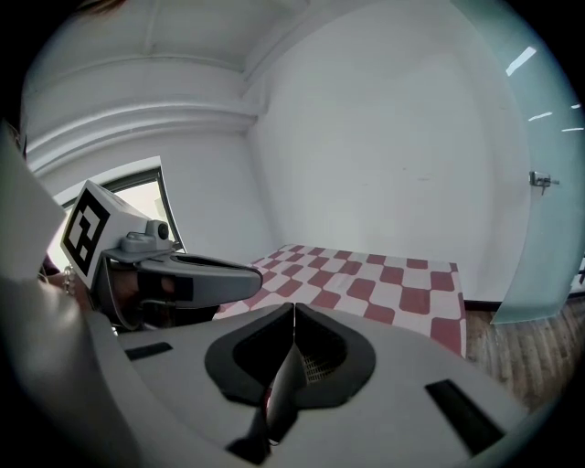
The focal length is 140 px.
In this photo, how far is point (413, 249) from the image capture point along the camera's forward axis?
0.800 metres

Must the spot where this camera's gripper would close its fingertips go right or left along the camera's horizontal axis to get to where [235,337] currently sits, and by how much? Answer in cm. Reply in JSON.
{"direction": "left", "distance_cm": 2.0}

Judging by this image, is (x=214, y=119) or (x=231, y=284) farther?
(x=214, y=119)

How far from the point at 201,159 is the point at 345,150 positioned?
1.397 meters

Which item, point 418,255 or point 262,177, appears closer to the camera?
point 418,255

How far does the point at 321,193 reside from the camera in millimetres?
1167

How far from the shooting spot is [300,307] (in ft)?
0.320

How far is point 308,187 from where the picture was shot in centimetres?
123.4

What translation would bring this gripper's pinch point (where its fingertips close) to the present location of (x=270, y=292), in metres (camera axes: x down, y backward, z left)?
(0.140, -0.331, 0.072)

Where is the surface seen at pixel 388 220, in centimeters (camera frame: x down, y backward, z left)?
(-9.6, -87.0, -67.8)

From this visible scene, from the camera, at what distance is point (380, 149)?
73.7cm

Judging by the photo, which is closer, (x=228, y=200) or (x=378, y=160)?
(x=378, y=160)

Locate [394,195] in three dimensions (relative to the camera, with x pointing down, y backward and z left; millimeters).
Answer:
(-262, -791, -675)

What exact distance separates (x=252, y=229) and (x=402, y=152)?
163.8 cm

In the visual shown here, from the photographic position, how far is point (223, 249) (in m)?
1.412

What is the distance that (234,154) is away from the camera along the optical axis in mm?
1467

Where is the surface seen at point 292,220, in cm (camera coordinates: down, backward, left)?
(-15.0, -152.7, 0.9)

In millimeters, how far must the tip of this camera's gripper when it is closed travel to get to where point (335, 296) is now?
292

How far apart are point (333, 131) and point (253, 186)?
3.780ft

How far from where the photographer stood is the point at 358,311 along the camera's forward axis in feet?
0.913

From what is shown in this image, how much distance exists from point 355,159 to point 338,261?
0.785 meters

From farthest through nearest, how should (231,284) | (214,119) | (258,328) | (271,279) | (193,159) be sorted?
(193,159) → (214,119) → (271,279) → (231,284) → (258,328)

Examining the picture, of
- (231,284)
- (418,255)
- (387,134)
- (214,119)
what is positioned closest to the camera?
(231,284)

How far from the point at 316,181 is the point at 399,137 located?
71.2cm

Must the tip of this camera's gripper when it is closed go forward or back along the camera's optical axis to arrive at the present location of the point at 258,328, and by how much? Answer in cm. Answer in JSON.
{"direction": "back", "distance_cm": 4.2}

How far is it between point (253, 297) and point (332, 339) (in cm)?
42.3

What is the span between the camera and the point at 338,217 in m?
1.139
